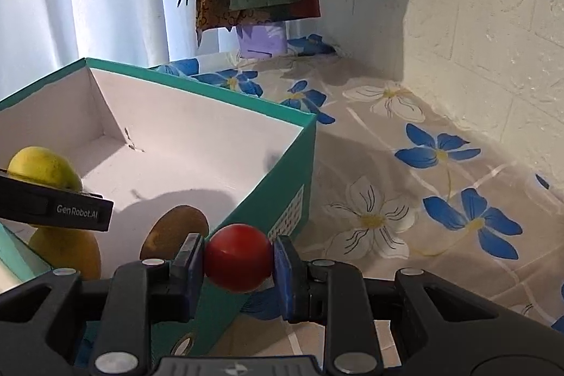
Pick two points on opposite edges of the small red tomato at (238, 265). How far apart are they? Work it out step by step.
Physical size ≈ 2.2 cm
Edge pixels: (238, 224), (238, 292)
Size in the image = 292 - 224 = 68 px
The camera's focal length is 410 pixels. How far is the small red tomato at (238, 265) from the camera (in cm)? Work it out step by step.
Distance = focal length · physical size / size in the image = 410 · 2.2 / 68 = 13.3 cm
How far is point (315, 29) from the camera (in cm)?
71.4
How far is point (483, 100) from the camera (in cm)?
43.1
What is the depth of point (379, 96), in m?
0.541
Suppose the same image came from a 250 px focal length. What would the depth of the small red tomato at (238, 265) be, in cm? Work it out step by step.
Distance = focal length · physical size / size in the image = 250 · 2.2 / 68 = 8.1 cm
